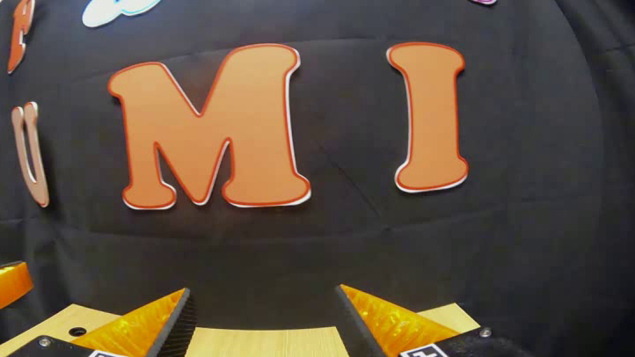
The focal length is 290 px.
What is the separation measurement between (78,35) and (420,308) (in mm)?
1135

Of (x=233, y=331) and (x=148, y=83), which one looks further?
(x=233, y=331)

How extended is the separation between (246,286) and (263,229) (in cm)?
16.3

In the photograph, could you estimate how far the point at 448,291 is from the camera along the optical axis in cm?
64.0

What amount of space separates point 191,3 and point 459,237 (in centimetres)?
80.2

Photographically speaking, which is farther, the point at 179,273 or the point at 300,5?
the point at 179,273

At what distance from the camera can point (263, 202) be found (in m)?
0.495

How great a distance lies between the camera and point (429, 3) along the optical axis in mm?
463

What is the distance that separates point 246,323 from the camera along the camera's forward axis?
580 mm

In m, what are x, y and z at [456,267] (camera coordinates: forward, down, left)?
(0.612, 0.247, -0.356)

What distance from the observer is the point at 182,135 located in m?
0.451

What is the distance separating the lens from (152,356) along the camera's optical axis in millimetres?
68

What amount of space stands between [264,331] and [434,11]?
913 mm

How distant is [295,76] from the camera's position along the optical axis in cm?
45.7

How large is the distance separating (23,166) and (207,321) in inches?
25.55

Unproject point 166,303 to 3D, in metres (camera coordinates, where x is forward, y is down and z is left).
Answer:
(0.112, 0.072, 0.070)

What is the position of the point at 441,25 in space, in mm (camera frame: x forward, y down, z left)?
(472, -352, -283)

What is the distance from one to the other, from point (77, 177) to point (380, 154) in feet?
2.068

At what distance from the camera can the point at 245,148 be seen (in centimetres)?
47.0

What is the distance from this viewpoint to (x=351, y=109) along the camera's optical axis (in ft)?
1.573

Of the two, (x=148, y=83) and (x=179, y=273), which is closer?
(x=148, y=83)
